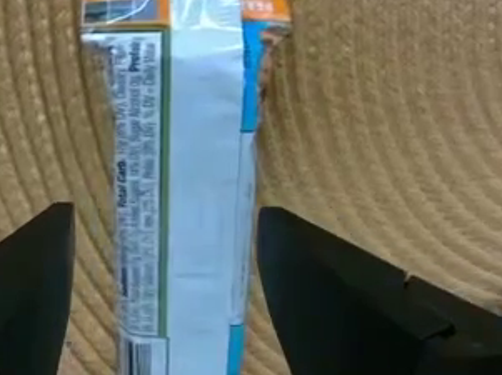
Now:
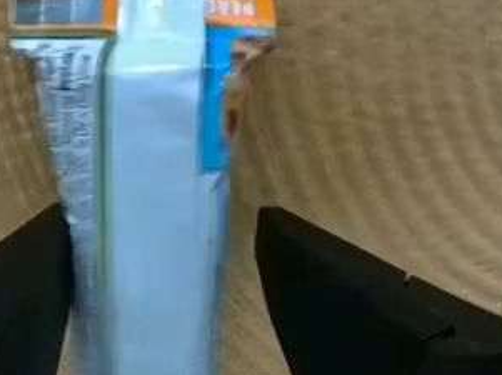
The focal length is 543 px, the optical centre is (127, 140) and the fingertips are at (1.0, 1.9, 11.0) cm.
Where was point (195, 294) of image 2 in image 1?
[235, 236]
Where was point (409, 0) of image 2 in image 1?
[410, 9]
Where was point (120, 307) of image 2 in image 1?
[171, 248]
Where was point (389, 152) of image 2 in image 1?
[390, 133]
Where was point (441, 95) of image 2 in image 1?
[433, 87]
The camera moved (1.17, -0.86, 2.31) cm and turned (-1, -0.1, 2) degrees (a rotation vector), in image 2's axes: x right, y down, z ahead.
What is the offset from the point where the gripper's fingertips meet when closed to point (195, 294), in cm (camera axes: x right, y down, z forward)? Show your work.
Same point in image 1: (235, 236)
Lens distortion: small
Corrected for the turn = (235, 236) rotated by (1, 0.1, -2) degrees = (239, 222)
Shift in y = 222 - 294 = -72 px
Pixels from centre = 222 - 140 = 82 px
Depth = (focal length · move down - pixels from centre · move ahead) / shift = (543 · (-0.86) - 82 · 2.31) / (-72) = (-466.98 - 189.42) / (-72) = -656.4 / (-72) = 9.1 cm
Right of the camera = (x - centre x) · depth / focal length = (195 - 127) · 9.1 / 543 = 1.1 cm
Down from the camera = (y - centre y) · depth / focal length = (294 - 140) · 9.1 / 543 = 2.6 cm
Offset = (right, down, depth) - fingertips = (1.1, 2.6, 9.1) - (1.0, 1.9, 11.0) = (0.1, 0.7, -1.9) cm
Between the fingers? yes
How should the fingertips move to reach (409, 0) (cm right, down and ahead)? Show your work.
Same point in image 1: (410, 9)
Lens distortion: small, but the shift is too small to rely on once the turn is undone
Depth ≈ 9.6 cm
Right of the camera = (x - centre x) · depth / focal length = (409 - 127) · 9.6 / 543 = 5.0 cm
Down from the camera = (y - centre y) · depth / focal length = (0 - 140) · 9.6 / 543 = -2.5 cm
Offset = (right, down, depth) - fingertips = (5.0, -2.5, 9.6) - (1.0, 1.9, 11.0) = (4.0, -4.4, -1.4) cm
Between the fingers? no
